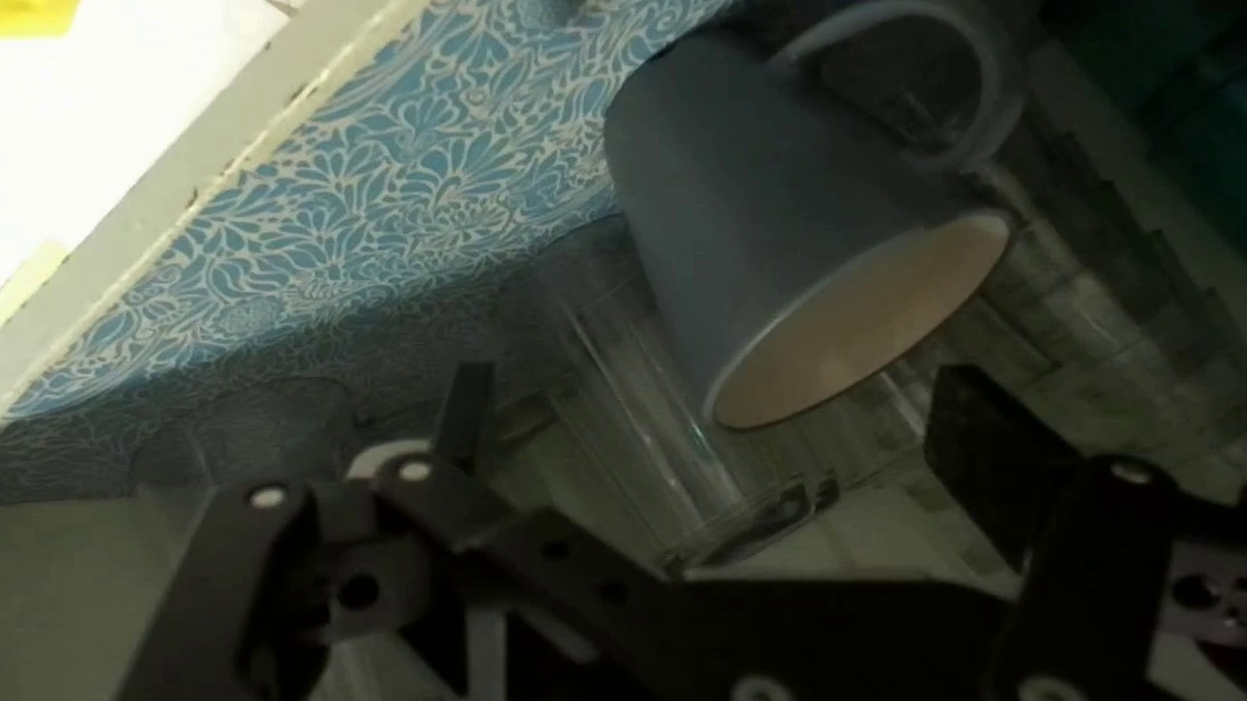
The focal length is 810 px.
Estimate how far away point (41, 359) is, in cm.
23.1
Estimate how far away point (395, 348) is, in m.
0.330
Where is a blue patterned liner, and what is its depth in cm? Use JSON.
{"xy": [419, 170], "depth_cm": 24.1}
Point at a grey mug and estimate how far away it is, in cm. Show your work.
Position in the image: (762, 203)
Endpoints: (642, 261), (1013, 127)
Size in pixels = sqrt((1013 - 642)^2 + (261 - 127)^2) = 394 px
Real size ≈ 10.1 cm
Distance = focal length * real size / size in pixels = 810 * 10.1 / 394 = 20.8 cm
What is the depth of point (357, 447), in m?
0.351
